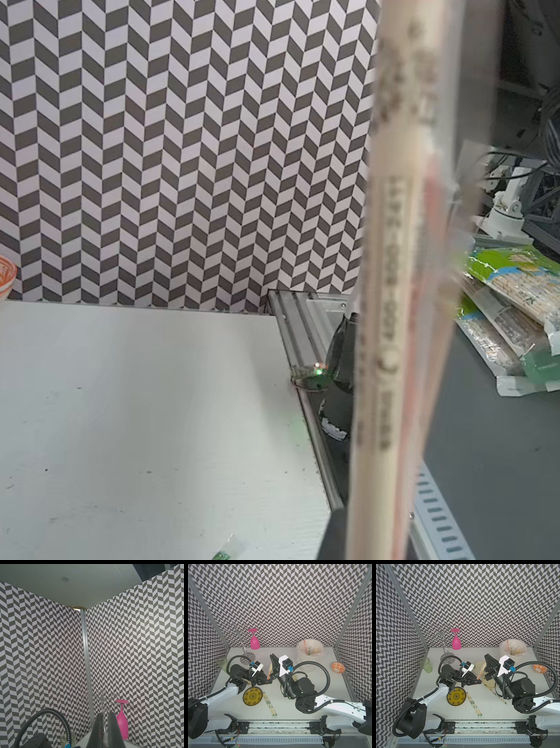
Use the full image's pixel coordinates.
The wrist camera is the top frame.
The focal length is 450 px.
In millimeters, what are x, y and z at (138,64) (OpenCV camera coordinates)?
(-175, -260, 600)

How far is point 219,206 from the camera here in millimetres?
706

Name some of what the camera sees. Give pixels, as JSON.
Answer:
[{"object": "disposable chopsticks", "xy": [375, 361]}]

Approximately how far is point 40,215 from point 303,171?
0.374m

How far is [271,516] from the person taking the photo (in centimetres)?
44.6

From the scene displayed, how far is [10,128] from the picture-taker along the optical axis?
61.2 cm

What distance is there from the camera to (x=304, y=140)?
2.241 ft

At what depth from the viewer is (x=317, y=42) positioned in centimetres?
62.0

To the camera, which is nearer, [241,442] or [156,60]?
[241,442]

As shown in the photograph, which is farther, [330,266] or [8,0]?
[330,266]

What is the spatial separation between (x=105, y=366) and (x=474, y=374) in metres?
0.522

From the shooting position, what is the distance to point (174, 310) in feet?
2.312

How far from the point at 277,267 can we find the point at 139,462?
38.0 cm

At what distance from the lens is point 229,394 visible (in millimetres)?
570

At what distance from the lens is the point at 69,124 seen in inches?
24.43

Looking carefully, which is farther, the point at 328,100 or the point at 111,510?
the point at 328,100

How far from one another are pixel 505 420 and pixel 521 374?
0.091 m

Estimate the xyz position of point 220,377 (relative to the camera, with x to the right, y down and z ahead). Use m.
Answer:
(-0.070, 0.117, 0.596)
